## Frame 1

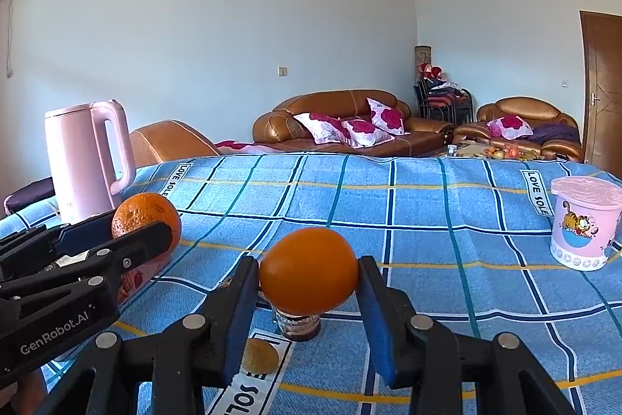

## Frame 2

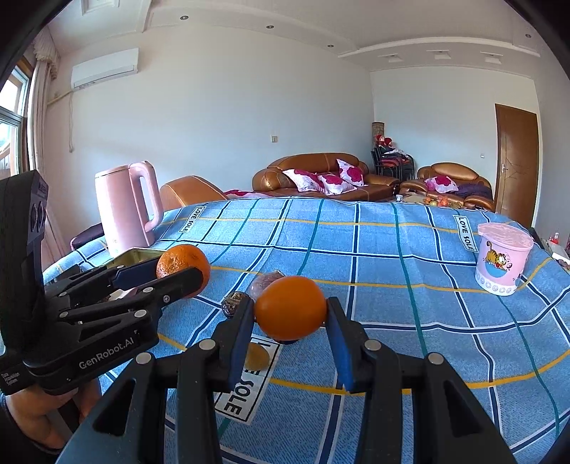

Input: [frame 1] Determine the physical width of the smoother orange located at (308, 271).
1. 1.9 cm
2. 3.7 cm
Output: 2.
